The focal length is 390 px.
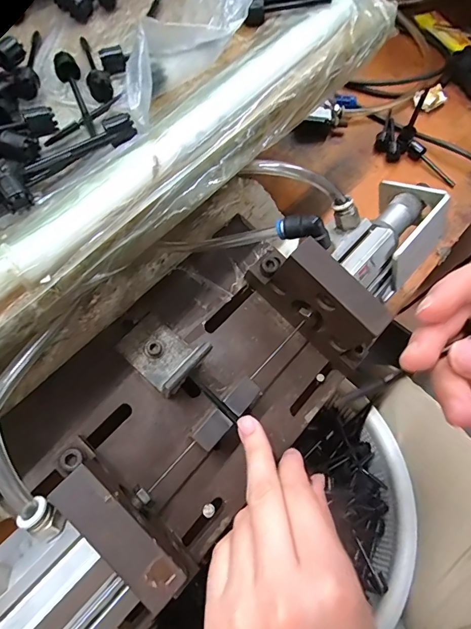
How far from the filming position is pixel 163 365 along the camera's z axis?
0.264 meters

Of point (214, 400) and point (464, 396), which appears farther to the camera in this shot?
point (214, 400)

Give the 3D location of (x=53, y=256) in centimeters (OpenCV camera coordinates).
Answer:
(-8.6, -2.7, 18.7)

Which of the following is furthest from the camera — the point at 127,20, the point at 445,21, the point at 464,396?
the point at 445,21

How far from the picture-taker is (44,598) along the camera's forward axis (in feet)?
0.567

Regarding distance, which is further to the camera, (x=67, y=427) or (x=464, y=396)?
(x=67, y=427)

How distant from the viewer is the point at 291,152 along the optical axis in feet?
1.414

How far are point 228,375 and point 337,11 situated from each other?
10.61 inches

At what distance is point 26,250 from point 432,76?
0.514 metres

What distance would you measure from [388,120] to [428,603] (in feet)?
1.629

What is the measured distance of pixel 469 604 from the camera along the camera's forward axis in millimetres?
353

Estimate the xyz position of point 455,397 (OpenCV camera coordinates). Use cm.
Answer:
(9.0, 3.4, 16.1)

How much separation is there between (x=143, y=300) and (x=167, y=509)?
137mm

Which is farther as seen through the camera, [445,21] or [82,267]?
[445,21]

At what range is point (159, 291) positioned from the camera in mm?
284

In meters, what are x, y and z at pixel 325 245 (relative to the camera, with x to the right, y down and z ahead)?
(0.057, -0.044, 0.252)

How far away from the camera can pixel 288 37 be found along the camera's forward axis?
26.5 cm

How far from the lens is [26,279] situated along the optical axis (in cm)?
18.2

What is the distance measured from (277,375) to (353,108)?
0.341 m

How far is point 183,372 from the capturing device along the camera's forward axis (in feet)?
0.728

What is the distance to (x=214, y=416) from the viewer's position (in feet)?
0.782

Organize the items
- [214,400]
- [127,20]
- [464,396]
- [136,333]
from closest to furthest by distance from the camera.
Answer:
[464,396]
[214,400]
[136,333]
[127,20]

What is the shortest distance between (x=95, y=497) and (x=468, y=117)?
538 millimetres
